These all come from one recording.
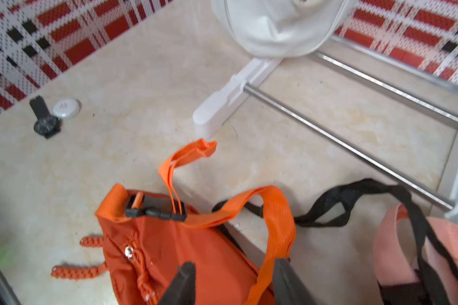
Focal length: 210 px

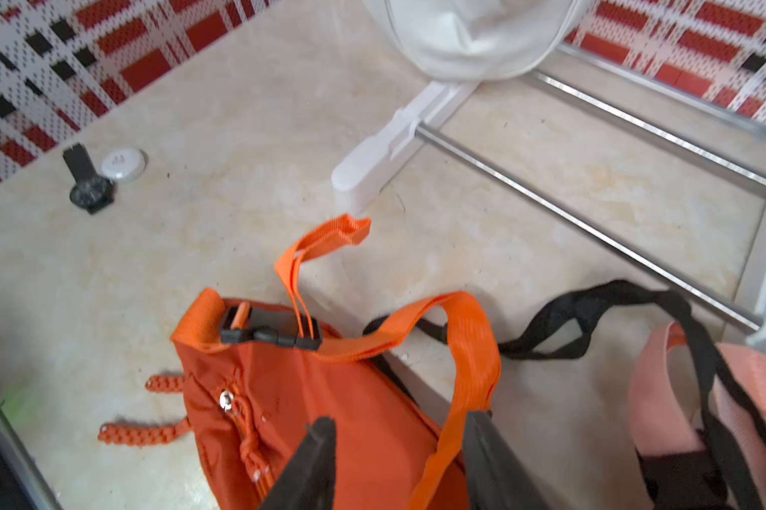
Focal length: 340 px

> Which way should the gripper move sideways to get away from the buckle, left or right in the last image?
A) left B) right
A
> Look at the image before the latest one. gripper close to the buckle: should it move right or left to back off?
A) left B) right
A
